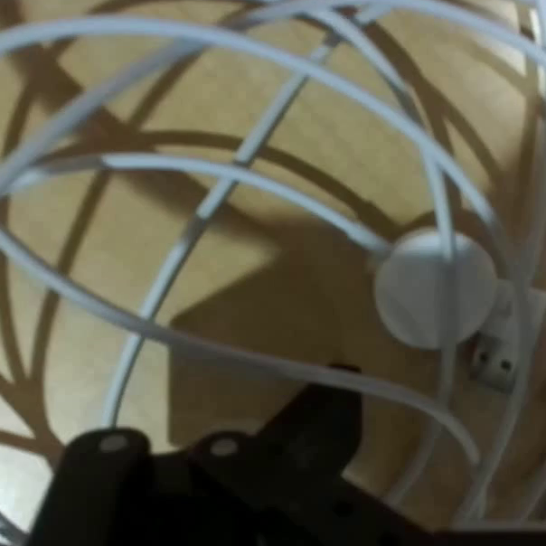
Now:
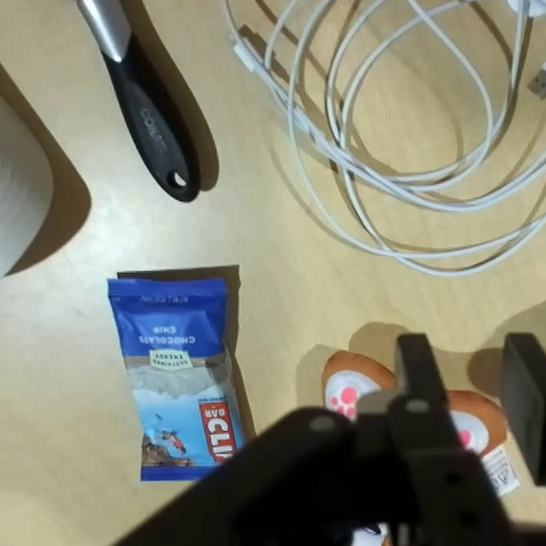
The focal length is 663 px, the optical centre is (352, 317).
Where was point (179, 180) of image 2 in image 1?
out of view
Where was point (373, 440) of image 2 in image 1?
on the gripper
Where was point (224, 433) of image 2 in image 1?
out of view
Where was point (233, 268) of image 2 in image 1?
out of view
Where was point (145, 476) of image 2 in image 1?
out of view
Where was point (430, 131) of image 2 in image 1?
out of view
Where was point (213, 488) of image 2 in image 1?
on the gripper
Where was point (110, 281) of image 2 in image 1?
out of view
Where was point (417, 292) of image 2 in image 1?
out of view
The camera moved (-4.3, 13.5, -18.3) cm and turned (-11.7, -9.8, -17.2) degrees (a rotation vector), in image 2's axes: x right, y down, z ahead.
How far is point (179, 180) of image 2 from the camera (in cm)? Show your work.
Same point in image 1: out of view, so can't triangulate
Depth by eye ≈ 36.9 cm
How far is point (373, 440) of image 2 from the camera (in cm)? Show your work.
Same point in image 1: it moves with the camera, so can't triangulate
Depth by eye ≈ 12.2 cm
